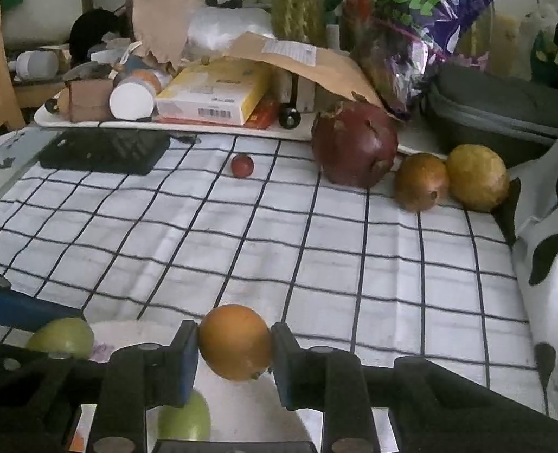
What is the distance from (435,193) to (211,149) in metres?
0.224

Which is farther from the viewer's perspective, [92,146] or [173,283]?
[92,146]

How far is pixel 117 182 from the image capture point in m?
0.371

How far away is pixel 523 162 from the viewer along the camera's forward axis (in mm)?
336

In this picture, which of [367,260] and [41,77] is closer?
[367,260]

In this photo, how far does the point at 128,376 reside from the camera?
79 mm

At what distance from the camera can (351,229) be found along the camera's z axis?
321 mm

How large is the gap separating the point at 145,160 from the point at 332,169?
0.183m

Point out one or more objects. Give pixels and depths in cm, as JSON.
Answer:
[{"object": "small red fruit", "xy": [242, 166], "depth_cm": 36.8}, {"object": "dark red fruit", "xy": [355, 149], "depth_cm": 32.5}, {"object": "checked cloth", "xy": [241, 236], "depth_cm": 31.6}, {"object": "orange fruit", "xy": [235, 341], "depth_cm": 13.3}]

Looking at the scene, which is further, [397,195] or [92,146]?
[92,146]

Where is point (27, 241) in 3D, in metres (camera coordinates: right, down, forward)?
(-0.219, 0.013, 0.308)

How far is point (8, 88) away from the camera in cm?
74.4

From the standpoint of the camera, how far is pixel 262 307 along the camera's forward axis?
26.4cm

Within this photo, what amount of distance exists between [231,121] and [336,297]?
0.246 meters

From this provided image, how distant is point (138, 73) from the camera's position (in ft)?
1.440

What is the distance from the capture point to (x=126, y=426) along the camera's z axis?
59mm

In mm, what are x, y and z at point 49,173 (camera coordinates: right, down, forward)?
(-245, -59, 386)

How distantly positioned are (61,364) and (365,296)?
218 mm
